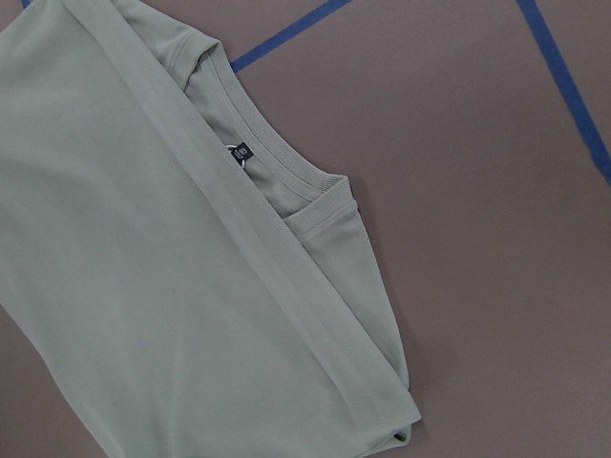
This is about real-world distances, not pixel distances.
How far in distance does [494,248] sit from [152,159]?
29.3cm

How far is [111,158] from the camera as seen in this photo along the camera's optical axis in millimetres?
410

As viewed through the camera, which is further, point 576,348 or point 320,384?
point 320,384

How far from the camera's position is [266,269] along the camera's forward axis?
362 millimetres

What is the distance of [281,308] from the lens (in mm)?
359

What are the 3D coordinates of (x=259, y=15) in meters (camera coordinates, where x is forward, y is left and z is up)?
(0.361, 0.039, 0.173)

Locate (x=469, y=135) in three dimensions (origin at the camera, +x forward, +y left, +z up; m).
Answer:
(0.313, -0.115, 0.065)

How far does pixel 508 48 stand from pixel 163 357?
0.373m

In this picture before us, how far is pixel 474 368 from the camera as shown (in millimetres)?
317

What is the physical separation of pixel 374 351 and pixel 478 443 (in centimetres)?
9.6

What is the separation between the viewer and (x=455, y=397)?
1.055 ft

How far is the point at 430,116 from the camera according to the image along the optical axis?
1.055 feet

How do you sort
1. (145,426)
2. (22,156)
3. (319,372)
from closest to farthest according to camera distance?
1. (319,372)
2. (145,426)
3. (22,156)

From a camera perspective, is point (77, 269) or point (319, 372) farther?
point (77, 269)

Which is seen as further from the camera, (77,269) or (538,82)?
(77,269)

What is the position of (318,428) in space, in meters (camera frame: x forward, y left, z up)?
(0.353, -0.009, -0.161)

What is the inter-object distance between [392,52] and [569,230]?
176mm

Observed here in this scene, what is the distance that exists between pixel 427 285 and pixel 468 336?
4.5 cm

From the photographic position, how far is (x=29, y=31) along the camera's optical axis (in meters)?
0.437

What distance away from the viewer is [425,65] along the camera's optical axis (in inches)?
12.64

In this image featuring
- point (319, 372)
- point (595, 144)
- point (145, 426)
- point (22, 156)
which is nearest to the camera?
point (595, 144)

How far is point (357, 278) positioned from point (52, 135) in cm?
32.9

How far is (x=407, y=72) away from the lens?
325 mm
